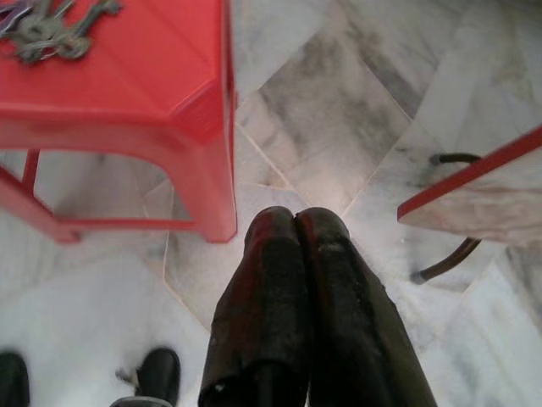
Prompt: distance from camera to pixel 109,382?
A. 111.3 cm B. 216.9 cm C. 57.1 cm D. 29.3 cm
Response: C. 57.1 cm

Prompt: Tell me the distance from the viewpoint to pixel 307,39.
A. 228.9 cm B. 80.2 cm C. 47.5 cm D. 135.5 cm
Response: B. 80.2 cm

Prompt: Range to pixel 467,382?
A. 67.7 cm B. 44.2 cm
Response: A. 67.7 cm

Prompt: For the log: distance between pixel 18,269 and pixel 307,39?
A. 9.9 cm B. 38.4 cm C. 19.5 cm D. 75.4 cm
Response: D. 75.4 cm

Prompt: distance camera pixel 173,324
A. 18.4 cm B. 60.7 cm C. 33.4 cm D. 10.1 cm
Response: B. 60.7 cm

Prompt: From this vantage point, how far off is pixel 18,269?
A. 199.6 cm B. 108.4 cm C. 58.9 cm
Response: C. 58.9 cm

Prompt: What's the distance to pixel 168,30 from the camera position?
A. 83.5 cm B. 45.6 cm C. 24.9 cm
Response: C. 24.9 cm

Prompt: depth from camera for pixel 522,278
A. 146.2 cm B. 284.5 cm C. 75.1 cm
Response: C. 75.1 cm

